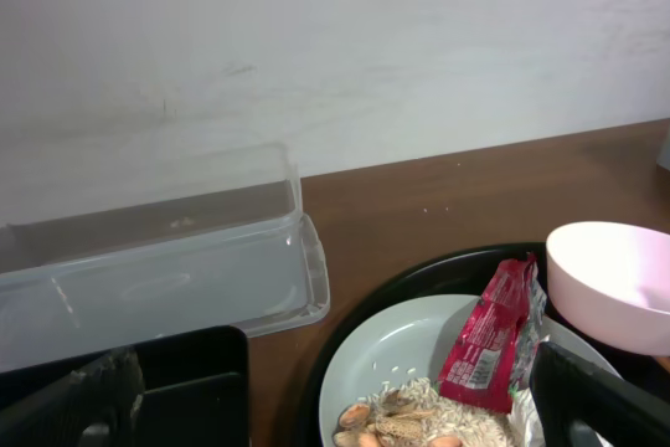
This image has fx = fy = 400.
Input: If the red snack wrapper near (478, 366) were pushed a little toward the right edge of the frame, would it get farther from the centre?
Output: Yes.
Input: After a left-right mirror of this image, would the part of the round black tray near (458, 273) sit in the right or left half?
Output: Left.
